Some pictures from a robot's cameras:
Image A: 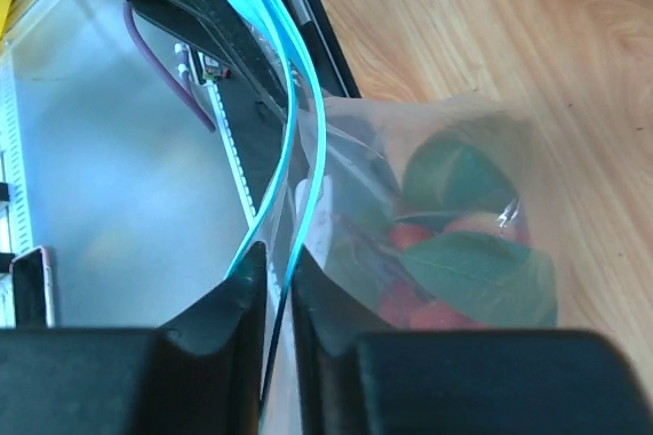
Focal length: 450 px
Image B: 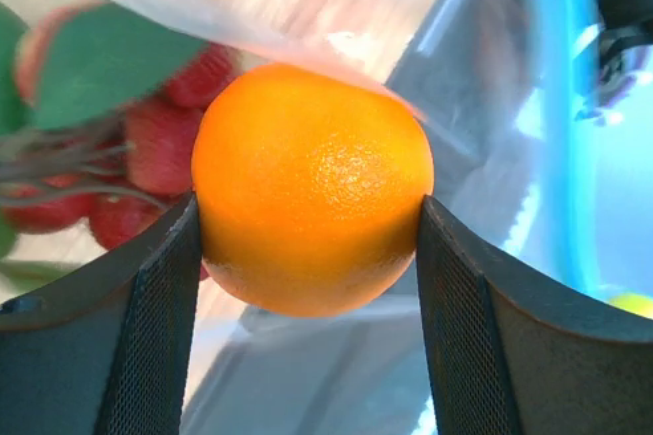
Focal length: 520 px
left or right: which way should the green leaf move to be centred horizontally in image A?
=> left
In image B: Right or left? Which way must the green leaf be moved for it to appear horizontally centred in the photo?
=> right
